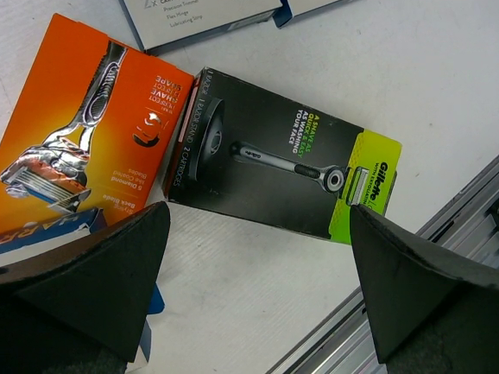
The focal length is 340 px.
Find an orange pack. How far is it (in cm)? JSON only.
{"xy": [92, 123], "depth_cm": 23.6}
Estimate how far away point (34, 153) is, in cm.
22.6
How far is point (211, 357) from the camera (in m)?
0.31
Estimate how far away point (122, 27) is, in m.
0.26
